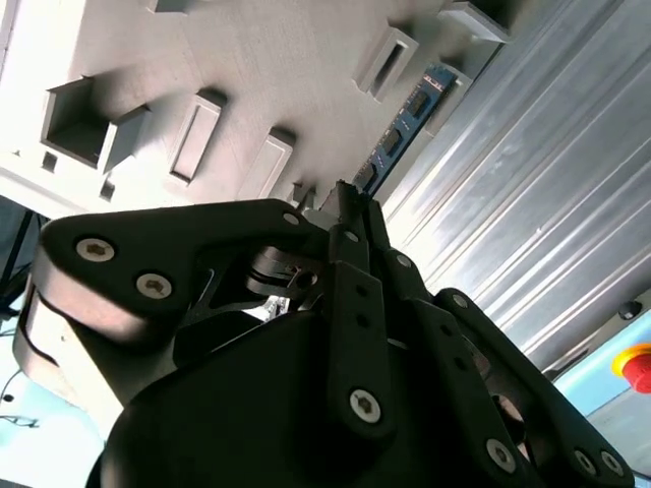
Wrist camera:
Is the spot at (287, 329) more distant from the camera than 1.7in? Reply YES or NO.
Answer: YES
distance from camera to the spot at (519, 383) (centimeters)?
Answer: 10.0cm
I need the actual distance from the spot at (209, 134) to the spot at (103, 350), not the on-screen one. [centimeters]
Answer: 19.0cm
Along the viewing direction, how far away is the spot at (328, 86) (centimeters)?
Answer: 23.6cm
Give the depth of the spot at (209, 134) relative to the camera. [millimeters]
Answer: 240mm
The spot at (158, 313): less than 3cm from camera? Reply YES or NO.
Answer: NO
